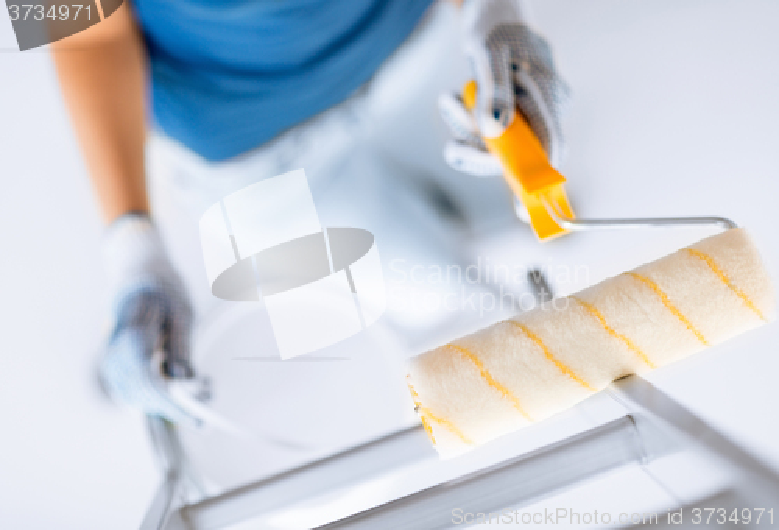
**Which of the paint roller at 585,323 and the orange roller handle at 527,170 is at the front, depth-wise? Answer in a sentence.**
Checking the paint roller at 585,323 against the orange roller handle at 527,170, the one with less depth is the paint roller.

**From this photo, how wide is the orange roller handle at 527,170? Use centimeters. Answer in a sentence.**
Width-wise, the orange roller handle at 527,170 comes in at 3.6 centimeters.

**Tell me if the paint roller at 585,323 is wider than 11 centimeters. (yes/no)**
Yes.

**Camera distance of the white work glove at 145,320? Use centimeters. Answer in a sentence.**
The white work glove at 145,320 appears at a camera distance of 57.3 centimeters.

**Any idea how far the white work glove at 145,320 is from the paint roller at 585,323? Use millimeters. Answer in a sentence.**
Measured in 3D, the distance from the white work glove at 145,320 to the paint roller at 585,323 is 397 millimeters.

